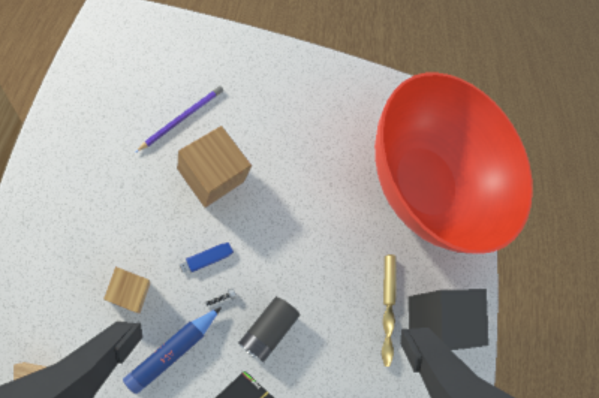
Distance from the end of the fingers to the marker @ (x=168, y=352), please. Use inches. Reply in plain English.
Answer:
The Euclidean distance from the gripper fingertips to the marker @ (x=168, y=352) is 7.9 inches.
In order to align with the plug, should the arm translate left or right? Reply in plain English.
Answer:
In this image, the plug sits on the gripper's left.
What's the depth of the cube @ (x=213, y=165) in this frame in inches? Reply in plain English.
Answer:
Along the camera's viewing axis, the cube @ (x=213, y=165) is 12.5 inches out.
